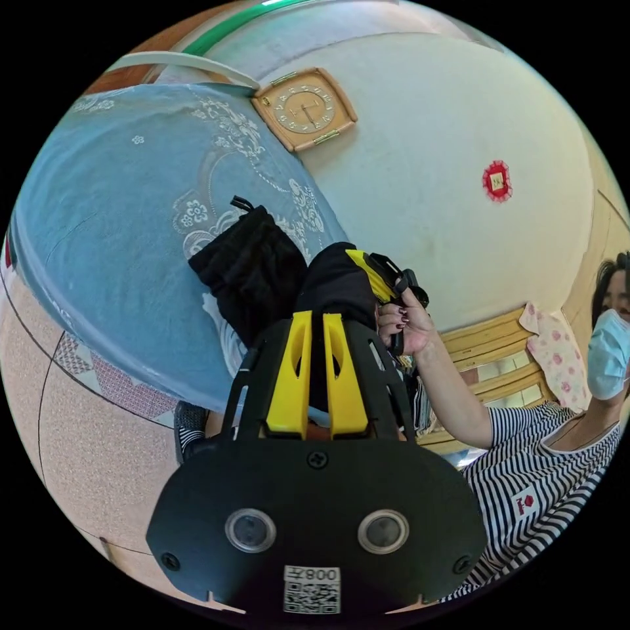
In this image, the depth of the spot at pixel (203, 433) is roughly 20 in.
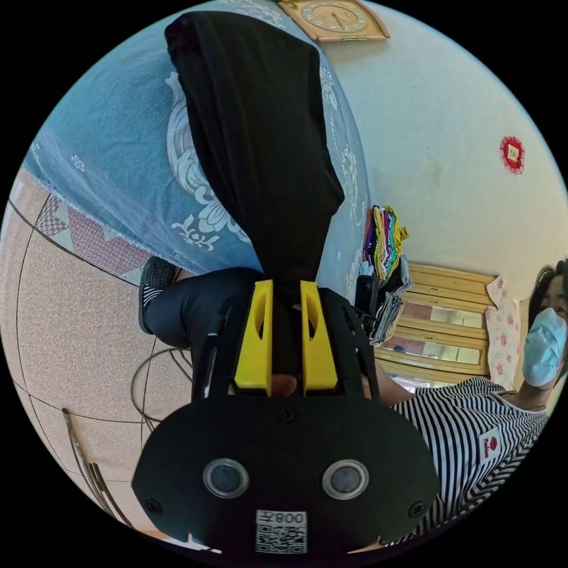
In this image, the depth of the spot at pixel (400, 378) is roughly 50 in.
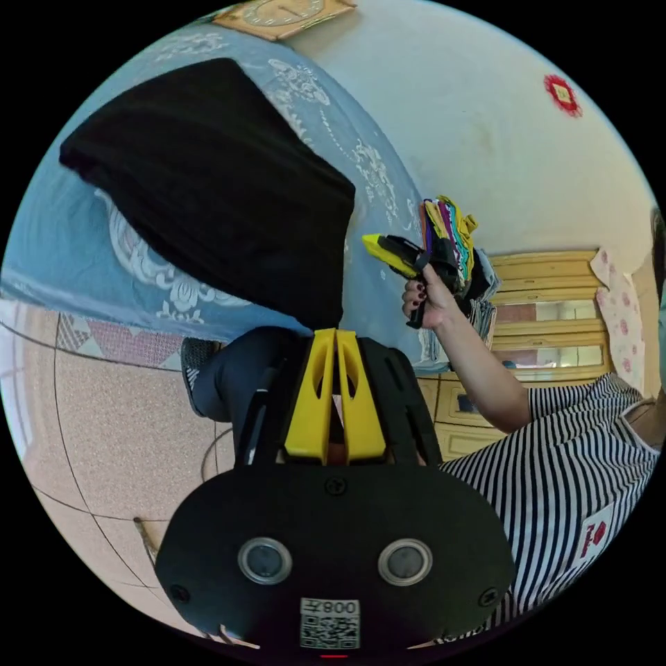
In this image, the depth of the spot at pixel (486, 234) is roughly 43 in.
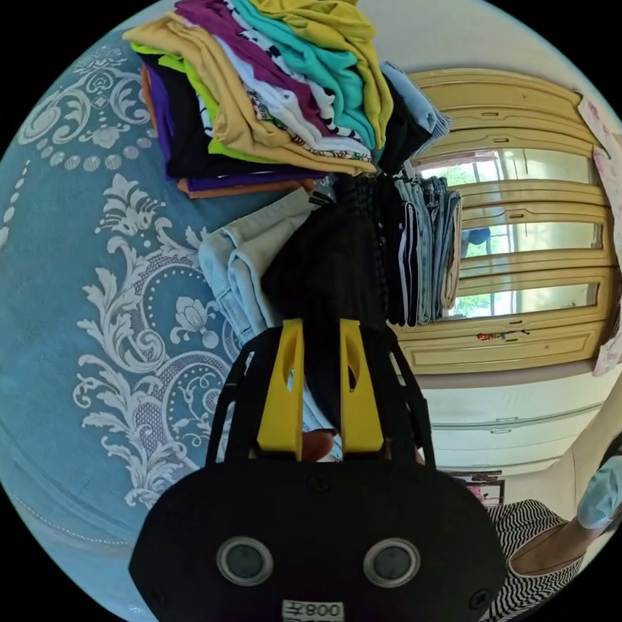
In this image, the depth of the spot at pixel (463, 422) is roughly 55 in.
